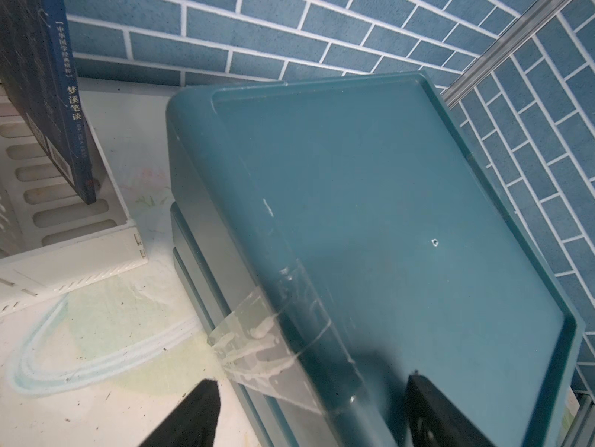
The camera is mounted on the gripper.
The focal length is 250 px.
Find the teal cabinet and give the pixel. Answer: (387,193)
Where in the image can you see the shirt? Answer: Not in view.
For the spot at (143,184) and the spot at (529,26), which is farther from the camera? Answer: spot at (529,26)
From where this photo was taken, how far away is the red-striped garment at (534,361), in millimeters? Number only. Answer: Red-striped garment not found.
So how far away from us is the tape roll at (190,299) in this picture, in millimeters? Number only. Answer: Not in view.
